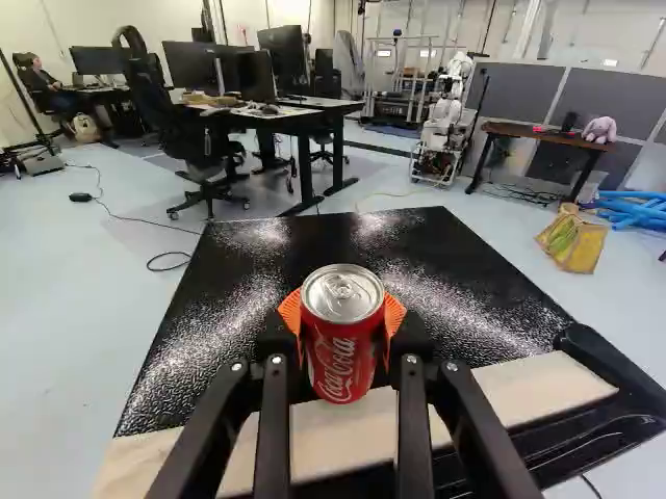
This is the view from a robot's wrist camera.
the surface at x=322, y=92 distance from viewpoint: 2.54 metres.
farther one between the surface at x=257, y=225 and the surface at x=316, y=167: The surface at x=316, y=167.
the surface at x=72, y=413 distance from viewpoint: 0.87 metres.
more distant: the surface at x=194, y=216 or the surface at x=318, y=402: The surface at x=194, y=216.
